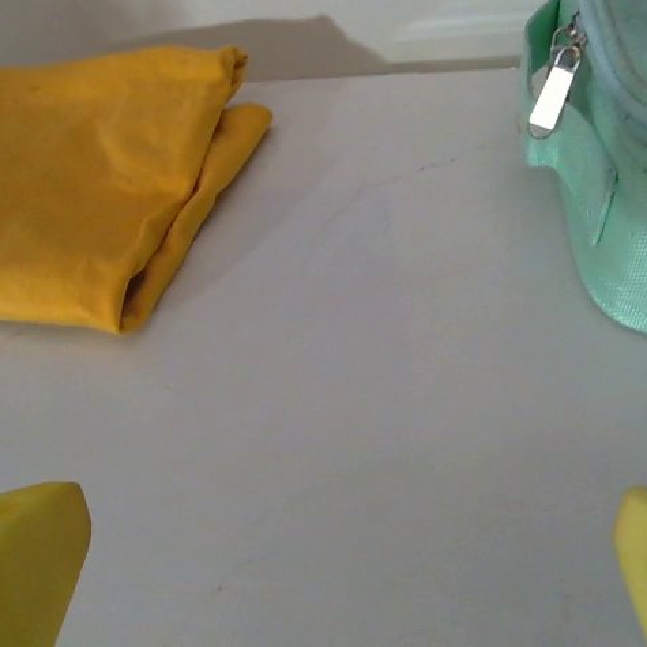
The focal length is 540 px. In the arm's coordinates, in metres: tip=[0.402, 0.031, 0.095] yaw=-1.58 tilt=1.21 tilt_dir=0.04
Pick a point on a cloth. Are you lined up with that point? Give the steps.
Cloth: at (67, 180)
Where the gripper would land if lowered vertically: (388, 626)
Error right in the picture ≈ -0.169 m
Error up in the picture ≈ 0.223 m
Picture right, in the arm's axes = (cos(yaw), sin(yaw)) = (cos(-1.58), sin(-1.58)) = (-0.009, -1.000)
Picture up, in the arm's axes = (-sin(yaw), cos(yaw)) = (1.000, -0.009)
Move = error right * picture right + error up * picture up = -0.169 * (-0.009, -1.000) + 0.223 * (1.000, -0.009) = (0.225, 0.167) m
Target = tip + move = (0.402, 0.031) + (0.225, 0.167) = (0.627, 0.198) m
Length of the move = sqrt(0.225^2 + 0.167^2) = 0.280 m
Lined up (within 0.02 m)? 0.280 >= 0.02, so no
